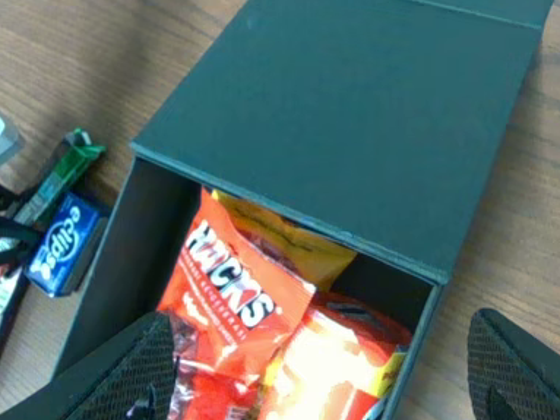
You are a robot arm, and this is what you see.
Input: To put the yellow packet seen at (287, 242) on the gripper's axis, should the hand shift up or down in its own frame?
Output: In gripper coordinates, the vertical direction toward the yellow packet seen at (287, 242) is down.
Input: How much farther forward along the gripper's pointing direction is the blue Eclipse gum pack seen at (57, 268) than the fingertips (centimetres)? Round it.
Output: I'd say 23 centimetres.
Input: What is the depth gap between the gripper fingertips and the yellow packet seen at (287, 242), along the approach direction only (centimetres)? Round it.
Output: 19 centimetres more.
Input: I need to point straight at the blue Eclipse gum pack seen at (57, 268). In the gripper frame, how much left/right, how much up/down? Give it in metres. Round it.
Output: In the gripper's own frame, pointing the fingers straight at the blue Eclipse gum pack seen at (57, 268) calls for a shift of 0.20 metres left and 0.15 metres down.
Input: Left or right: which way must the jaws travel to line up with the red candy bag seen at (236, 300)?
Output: It's left for the red candy bag seen at (236, 300).
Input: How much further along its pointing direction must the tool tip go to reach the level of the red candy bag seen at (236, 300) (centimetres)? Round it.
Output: About 15 centimetres along the axis.
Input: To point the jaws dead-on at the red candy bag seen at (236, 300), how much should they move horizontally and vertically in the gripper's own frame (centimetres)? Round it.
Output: The in-plane displacement from the gripper axis to the red candy bag seen at (236, 300) amounts to 5 centimetres left and 11 centimetres down.
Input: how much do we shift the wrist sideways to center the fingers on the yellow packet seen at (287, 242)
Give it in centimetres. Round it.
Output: Close to 2 centimetres left.
